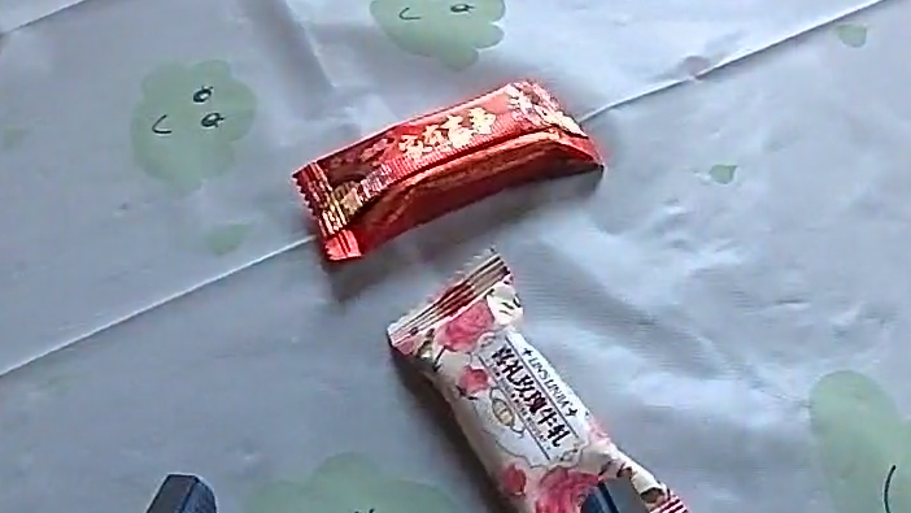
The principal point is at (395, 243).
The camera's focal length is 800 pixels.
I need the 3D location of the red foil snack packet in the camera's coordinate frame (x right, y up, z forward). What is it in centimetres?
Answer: [1.4, 3.0, 20.7]
